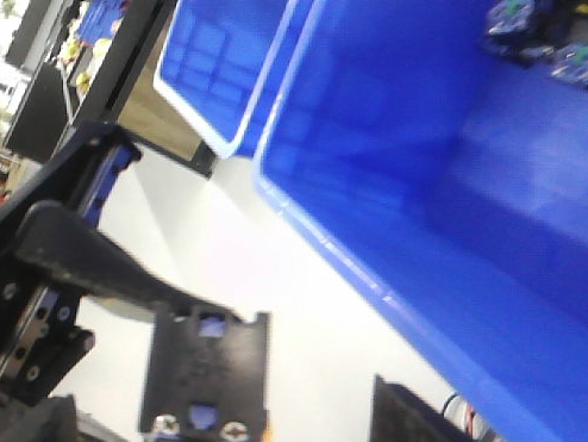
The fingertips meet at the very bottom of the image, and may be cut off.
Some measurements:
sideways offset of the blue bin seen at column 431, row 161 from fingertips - Right by 177 millimeters.
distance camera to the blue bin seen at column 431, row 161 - 491 millimeters.
